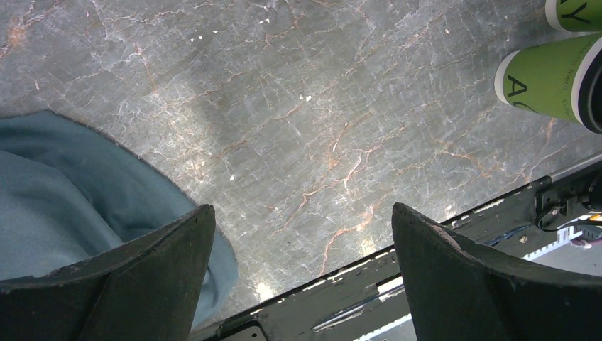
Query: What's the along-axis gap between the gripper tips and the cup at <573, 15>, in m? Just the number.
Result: 0.237
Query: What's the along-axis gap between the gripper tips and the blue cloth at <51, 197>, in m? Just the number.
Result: 0.037
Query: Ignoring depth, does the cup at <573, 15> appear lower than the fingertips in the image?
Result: No.
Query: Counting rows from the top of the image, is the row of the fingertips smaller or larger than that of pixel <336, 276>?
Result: Smaller.
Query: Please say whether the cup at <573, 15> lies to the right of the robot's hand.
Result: Yes.
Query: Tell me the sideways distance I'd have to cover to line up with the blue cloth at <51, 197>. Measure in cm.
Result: left: 16.9
